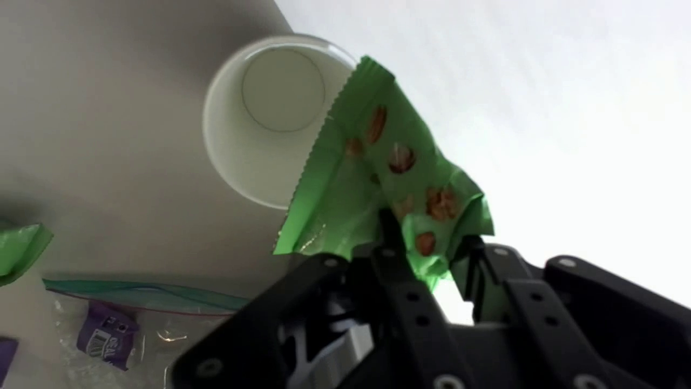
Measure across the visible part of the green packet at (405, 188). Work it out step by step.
Physical size: about 7.8 cm
Opposite edges: (310, 151), (493, 223)
Size in the image = sqrt((493 - 310)^2 + (223 - 151)^2) = 197 px
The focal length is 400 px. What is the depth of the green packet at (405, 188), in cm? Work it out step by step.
Depth = focal length * physical size / size in the image = 400 * 7.8 / 197 = 15.8 cm
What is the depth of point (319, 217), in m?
0.177
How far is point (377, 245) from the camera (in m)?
0.140
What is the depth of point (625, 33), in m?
0.346
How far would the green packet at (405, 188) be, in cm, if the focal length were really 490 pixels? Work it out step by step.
Depth = focal length * physical size / size in the image = 490 * 7.8 / 197 = 19.4 cm
